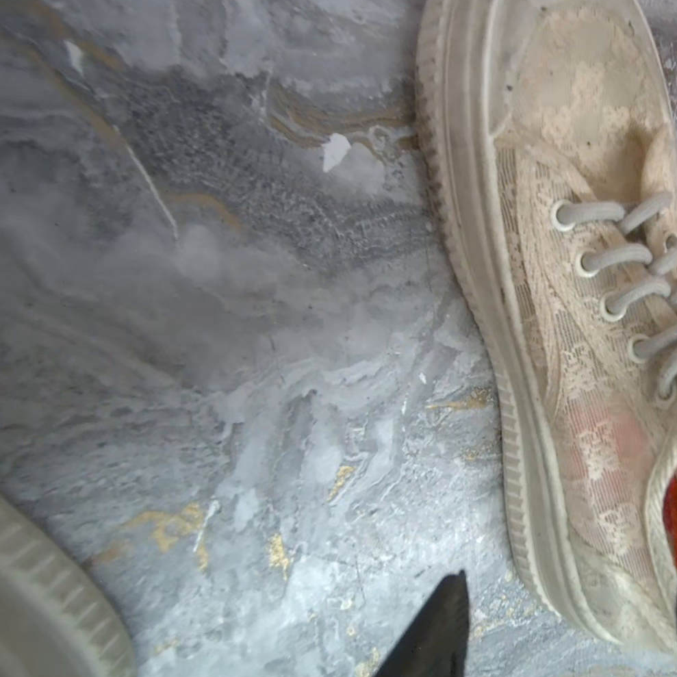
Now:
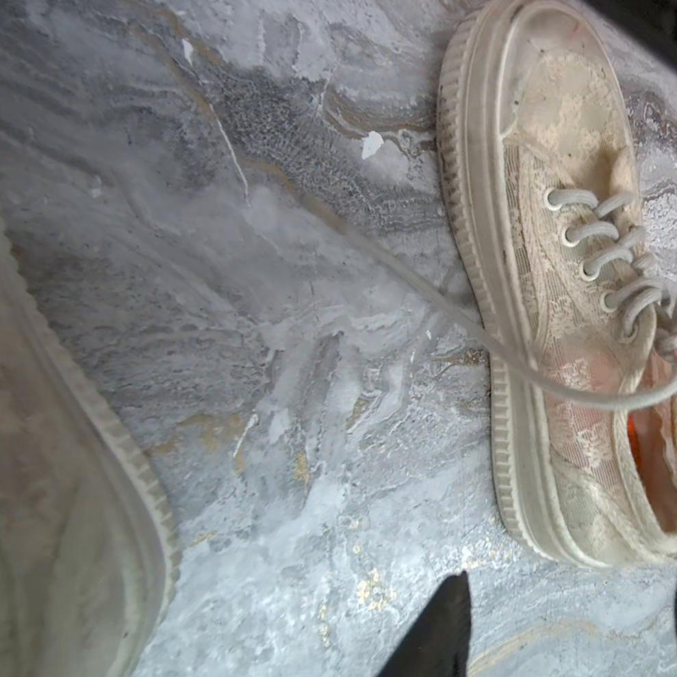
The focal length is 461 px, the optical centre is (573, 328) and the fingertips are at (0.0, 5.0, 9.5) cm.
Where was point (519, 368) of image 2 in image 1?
[528, 429]
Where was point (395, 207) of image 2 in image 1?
[371, 228]
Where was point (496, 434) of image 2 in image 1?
[509, 487]
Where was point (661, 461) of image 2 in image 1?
out of view
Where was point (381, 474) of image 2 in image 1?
[374, 546]
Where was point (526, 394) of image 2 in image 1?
[537, 457]
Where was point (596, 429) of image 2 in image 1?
[623, 511]
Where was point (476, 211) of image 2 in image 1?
[467, 234]
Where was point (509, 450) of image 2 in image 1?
[523, 510]
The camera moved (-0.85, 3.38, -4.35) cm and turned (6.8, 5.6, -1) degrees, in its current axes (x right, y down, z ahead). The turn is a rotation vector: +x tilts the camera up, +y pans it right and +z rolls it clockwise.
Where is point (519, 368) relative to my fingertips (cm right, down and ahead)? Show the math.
Same point in image 1: (528, 429)
Lens distortion: small
Corrected for the turn = (528, 429) rotated by (-6.8, -5.6, 1) degrees = (477, 489)
Disparity in y = 489 - 368 = 121 px
Pixels from centre = 489 - 328 = 161 px
Depth = (focal length × move down - pixels from centre × move ahead) / disparity = (461 × 3.38 - 161 × (-4.35)) / 121 = (1558.18 - (-700.35)) / 121 = 2258.53 / 121 = 18.7 cm
Right of the camera = (x - centre x) × depth / focal length = (519 - 573) × 18.7 / 461 = -2.2 cm
Down from the camera = (y - centre y) × depth / focal length = (368 - 328) × 18.7 / 461 = 1.6 cm
Offset = (right, down, depth) - fingertips = (-2.2, 1.6, 18.7) - (0.0, 5.0, 9.5) = (-2.2, -3.4, 9.2) cm
Would the fingertips close on that exact spot? no
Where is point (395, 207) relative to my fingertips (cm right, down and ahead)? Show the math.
Same point in image 1: (371, 228)
Lens distortion: small
Corrected for the turn = (371, 228) rotated by (-6.8, -5.6, 1) degrees = (321, 277)
Disparity in x = 321 - 395 = -74 px
Pixels from centre = 321 - 573 = -252 px
Depth = (focal length × move right - pixels from centre × move ahead) / disparity = (461 × (-0.85) - (-252) × (-4.35)) / (-74) = (-391.85 - 1096.2) / (-74) = -1488.05 / (-74) = 20.1 cm
Right of the camera ≈ -7.8 cm
Down from the camera ≈ -4.9 cm
Offset = (right, down, depth) - fingertips = (-7.8, -4.9, 20.1) - (0.0, 5.0, 9.5) = (-7.8, -9.9, 10.6) cm
Would the fingertips close on that exact spot? no
